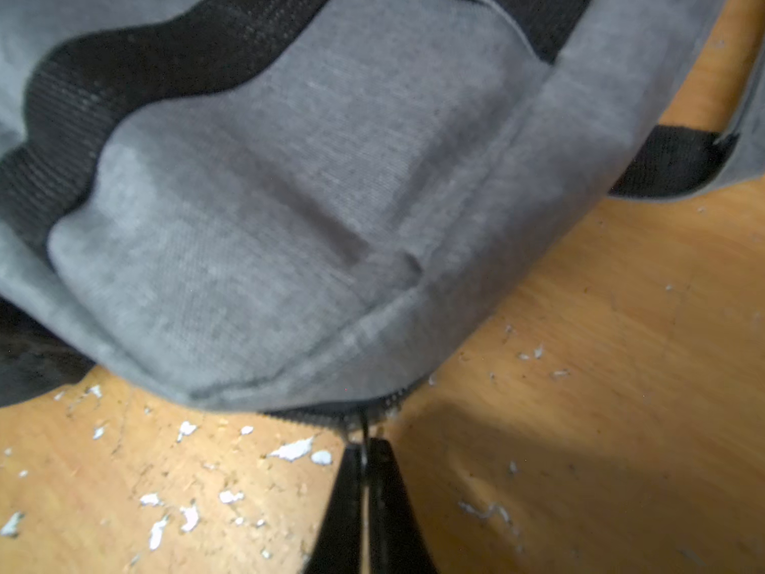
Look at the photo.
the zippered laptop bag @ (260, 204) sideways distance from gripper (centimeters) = left: 2.0
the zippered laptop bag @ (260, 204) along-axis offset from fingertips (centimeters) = 0.8
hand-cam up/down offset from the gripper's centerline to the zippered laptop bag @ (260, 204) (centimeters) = up: 6.7
